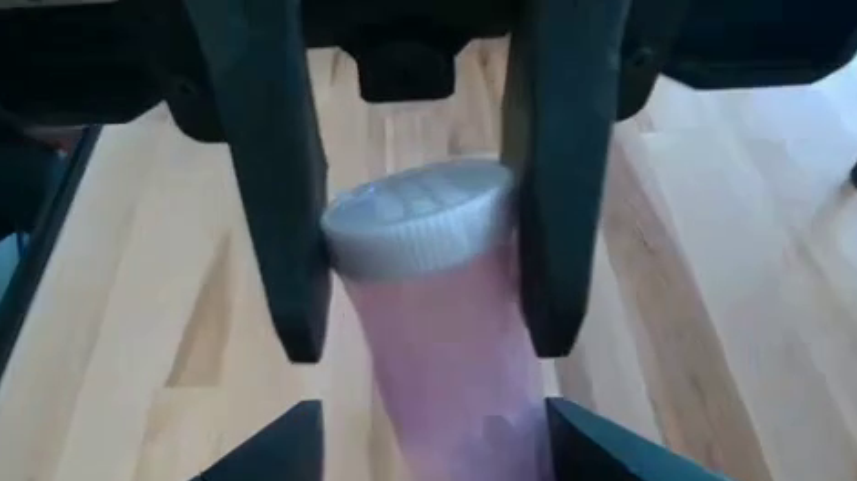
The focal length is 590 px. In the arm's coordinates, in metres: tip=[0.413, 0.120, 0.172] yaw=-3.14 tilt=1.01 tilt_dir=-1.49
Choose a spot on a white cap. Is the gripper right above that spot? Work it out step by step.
White cap: pixel (422, 221)
Going straight down, the gripper lands at: (442, 420)
Error right in the picture ≈ 0.000 m
Error up in the picture ≈ 0.006 m
Picture right, in the arm's axes = (cos(yaw), sin(yaw)) = (cos(-3.14), sin(-3.14)) = (-1.000, -0.002)
Picture up, in the arm's axes = (-sin(yaw), cos(yaw)) = (0.002, -1.000)
Move = error right × picture right + error up × picture up = 0.000 × (-1.000, -0.002) + 0.006 × (0.002, -1.000) = (0.000, -0.006) m
Goal = tip + move = (0.413, 0.120) + (0.000, -0.006) = (0.413, 0.114) m
Length of the move = √(0.000² + (-0.006)²) = 0.006 m
Lined up (within 0.02 m)? 0.006 < 0.02, so yes
